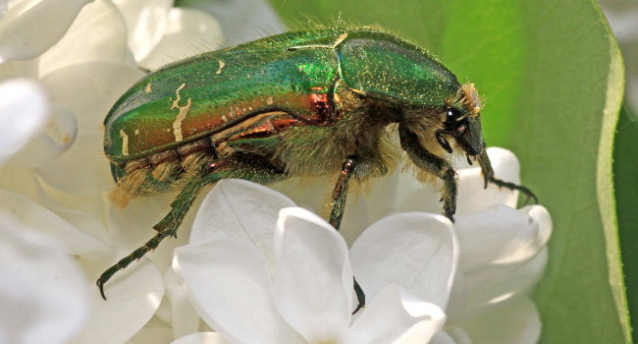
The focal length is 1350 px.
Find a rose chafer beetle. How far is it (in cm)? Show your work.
Pixel: (292, 120)
Opposite edges: (106, 141), (477, 99)
Size in the image = sqrt((477 - 106)**2 + (141 - 99)**2) = 373 px
Actual size ~ 1.8 cm
Distance = focal length * actual size / size in the image = 1350 * 1.8 / 373 = 6.5 cm
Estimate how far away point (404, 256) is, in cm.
5.6
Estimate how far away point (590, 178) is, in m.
0.064
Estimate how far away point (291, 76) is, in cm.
6.3
